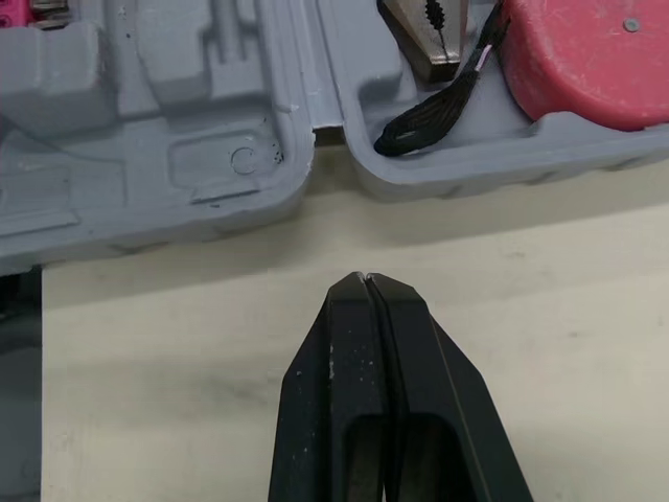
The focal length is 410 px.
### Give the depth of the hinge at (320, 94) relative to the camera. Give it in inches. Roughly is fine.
Around 4 inches.

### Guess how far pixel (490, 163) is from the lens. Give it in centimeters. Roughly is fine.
Around 10 centimeters.

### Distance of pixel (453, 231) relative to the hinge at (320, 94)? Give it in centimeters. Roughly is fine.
Around 5 centimeters.

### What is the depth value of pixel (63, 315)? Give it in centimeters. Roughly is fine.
Around 11 centimeters.

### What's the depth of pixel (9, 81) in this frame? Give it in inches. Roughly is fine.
Around 4 inches.

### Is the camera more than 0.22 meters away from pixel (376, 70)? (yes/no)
No.

